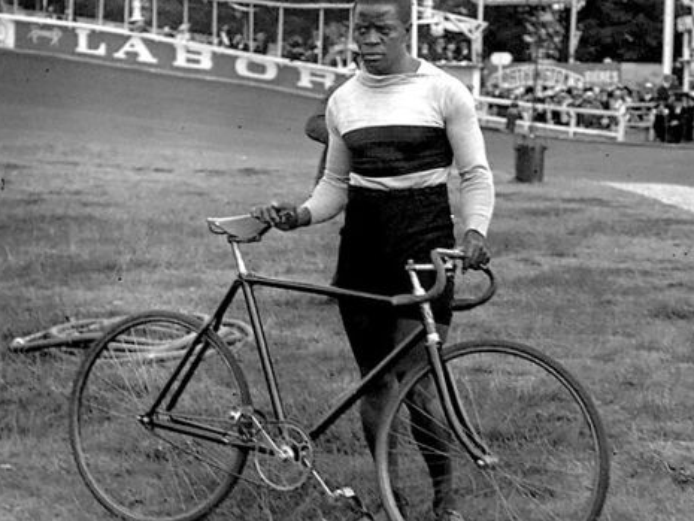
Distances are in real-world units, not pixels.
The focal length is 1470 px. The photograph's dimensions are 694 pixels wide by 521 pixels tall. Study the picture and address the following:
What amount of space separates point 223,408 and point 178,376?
0.66 metres

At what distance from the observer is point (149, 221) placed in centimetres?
1318

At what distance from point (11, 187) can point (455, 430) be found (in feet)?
41.1

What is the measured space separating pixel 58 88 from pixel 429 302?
25.8 m

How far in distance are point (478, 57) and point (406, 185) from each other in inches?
886

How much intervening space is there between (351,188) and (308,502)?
1.09 metres

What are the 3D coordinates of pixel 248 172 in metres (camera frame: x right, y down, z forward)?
(-1.29, -1.15, 19.18)

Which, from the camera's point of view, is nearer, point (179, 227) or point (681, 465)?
point (681, 465)

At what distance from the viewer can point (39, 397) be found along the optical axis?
6.59 meters

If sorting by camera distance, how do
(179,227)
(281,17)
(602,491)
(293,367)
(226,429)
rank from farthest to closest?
(281,17), (179,227), (293,367), (226,429), (602,491)

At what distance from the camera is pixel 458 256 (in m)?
4.44

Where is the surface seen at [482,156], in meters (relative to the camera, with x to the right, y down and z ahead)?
(0.43, -0.33, 4.68)

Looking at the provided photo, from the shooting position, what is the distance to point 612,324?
8589 millimetres

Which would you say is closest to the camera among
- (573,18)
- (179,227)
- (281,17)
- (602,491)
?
(602,491)

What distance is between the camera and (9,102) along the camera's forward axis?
28044 mm

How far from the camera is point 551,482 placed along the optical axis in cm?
439

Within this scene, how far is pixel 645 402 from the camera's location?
6.55 metres

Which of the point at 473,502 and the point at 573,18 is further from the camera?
the point at 573,18

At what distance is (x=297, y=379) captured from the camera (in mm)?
7001

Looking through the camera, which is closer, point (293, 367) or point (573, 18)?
point (293, 367)

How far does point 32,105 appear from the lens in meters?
28.2

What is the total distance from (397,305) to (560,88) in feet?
95.4

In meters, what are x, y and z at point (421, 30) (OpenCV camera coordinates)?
(1.27, -3.90, 24.87)
